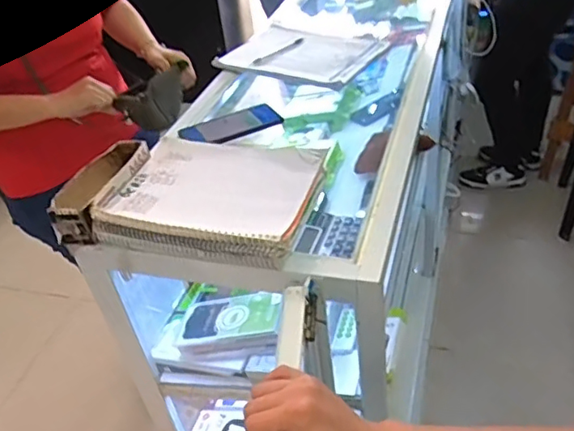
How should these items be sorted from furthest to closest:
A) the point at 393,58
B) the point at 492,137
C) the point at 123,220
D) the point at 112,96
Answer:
the point at 492,137 > the point at 393,58 > the point at 112,96 > the point at 123,220

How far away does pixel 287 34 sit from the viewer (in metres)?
1.231

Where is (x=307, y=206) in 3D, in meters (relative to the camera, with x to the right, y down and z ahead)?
(0.025, -0.011, 0.690)

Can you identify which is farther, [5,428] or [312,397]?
[5,428]

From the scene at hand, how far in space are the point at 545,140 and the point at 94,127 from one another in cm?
209.8

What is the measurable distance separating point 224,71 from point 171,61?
254 millimetres

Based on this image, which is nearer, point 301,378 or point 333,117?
point 301,378

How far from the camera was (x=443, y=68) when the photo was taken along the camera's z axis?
2073 millimetres

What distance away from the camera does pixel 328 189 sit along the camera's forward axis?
1.194 m

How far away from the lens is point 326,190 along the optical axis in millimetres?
1198

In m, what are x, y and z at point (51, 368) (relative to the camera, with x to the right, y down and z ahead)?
(-0.867, 0.561, 2.062)

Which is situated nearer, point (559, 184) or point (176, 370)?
point (176, 370)

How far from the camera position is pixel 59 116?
115.1 cm

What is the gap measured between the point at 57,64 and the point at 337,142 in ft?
2.145

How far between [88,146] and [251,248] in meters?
0.758

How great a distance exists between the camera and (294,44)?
3.906 ft

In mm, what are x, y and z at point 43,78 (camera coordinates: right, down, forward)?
(-526, -296, 1210)

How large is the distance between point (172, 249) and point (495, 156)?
7.431ft

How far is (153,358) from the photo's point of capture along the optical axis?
0.885 m

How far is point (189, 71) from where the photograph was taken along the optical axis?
1.297 metres

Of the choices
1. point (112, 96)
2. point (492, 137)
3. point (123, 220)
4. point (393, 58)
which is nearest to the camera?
point (123, 220)

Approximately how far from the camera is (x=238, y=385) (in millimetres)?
833

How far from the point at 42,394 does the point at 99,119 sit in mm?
1244
